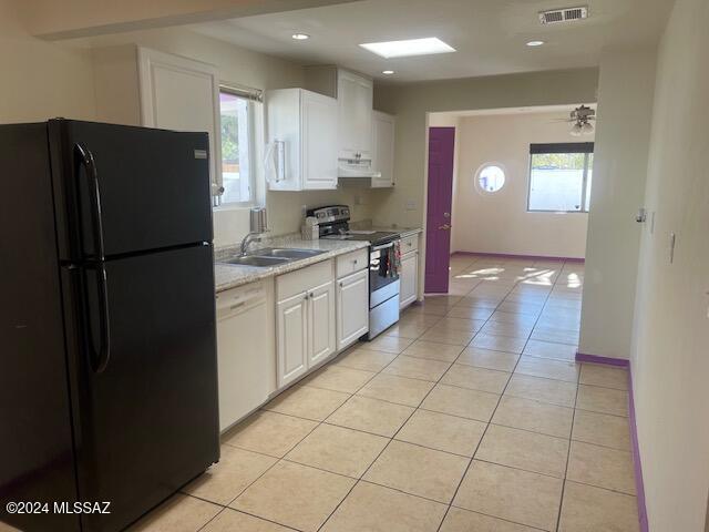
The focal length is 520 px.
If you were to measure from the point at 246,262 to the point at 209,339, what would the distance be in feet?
4.53

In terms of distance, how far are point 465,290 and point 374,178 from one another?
2.22 meters

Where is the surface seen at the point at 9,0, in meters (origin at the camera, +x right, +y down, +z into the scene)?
(-1.63, -1.25, 2.44)

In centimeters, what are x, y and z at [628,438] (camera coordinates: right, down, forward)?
(159, 100, 299)

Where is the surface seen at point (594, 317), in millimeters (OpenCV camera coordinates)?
(1936, 416, 4168)

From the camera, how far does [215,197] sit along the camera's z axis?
12.1 ft

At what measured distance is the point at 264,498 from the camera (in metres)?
2.43

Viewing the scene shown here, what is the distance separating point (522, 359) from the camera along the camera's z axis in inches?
168

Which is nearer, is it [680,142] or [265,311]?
[680,142]

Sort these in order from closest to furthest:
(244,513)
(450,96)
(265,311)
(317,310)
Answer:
(244,513) < (265,311) < (317,310) < (450,96)

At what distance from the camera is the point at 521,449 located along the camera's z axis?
2.87m

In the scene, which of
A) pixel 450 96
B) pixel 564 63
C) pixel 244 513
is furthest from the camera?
pixel 450 96

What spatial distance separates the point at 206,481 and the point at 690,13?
3.03m

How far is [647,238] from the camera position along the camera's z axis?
334 centimetres

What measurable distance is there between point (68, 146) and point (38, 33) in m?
1.17

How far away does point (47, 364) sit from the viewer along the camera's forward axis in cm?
196

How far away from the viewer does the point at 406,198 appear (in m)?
6.03

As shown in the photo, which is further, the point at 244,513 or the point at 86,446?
the point at 244,513

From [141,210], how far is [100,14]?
1.04 m

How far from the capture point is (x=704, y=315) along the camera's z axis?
136 centimetres

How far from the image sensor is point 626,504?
2383 millimetres

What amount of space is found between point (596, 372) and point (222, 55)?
3.69 m

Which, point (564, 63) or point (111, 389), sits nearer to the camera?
point (111, 389)
